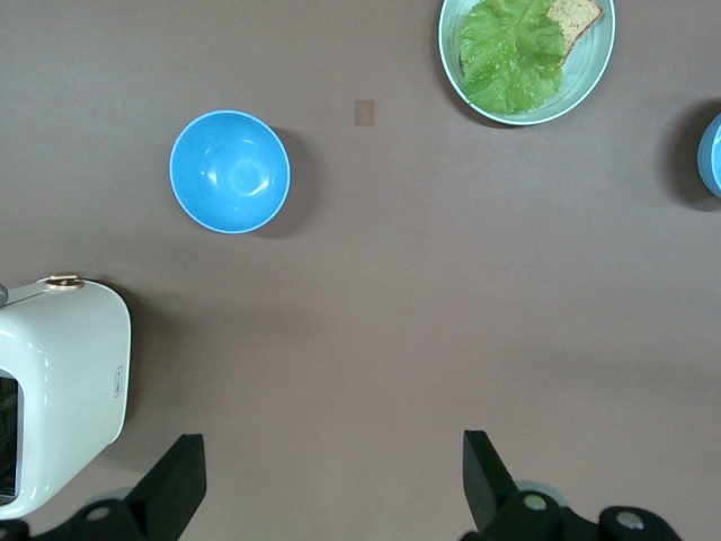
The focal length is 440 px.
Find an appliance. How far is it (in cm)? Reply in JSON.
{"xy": [62, 384], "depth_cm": 44.4}
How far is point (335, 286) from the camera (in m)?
0.563
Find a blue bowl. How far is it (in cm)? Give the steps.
Location: (229, 173)
Edges: (229, 111), (229, 233)
Span in the image = 233 - 111 = 122 px
True span ≈ 13.5 cm
Depth = focal length × true span / span in the image = 440 × 13.5 / 122 = 48.7 cm
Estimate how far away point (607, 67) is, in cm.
51.2
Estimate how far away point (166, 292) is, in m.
0.565
